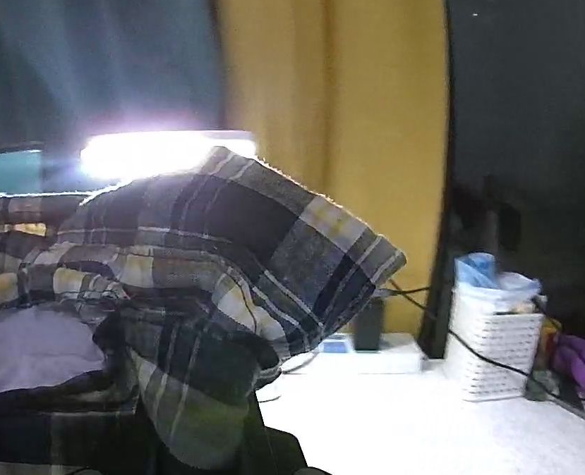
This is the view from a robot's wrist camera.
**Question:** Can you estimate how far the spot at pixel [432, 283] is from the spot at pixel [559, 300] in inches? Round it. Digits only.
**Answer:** 9

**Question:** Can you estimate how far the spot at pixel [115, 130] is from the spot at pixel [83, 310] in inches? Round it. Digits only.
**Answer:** 16

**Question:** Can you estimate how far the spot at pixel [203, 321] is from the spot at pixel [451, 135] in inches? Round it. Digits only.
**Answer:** 18

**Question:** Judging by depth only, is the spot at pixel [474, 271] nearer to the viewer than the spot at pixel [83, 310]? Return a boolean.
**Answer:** False

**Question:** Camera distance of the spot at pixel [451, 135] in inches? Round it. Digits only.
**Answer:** 19

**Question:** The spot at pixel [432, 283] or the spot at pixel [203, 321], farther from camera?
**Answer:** spot at pixel [432, 283]

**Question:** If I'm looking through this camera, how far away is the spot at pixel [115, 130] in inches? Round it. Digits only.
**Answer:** 18

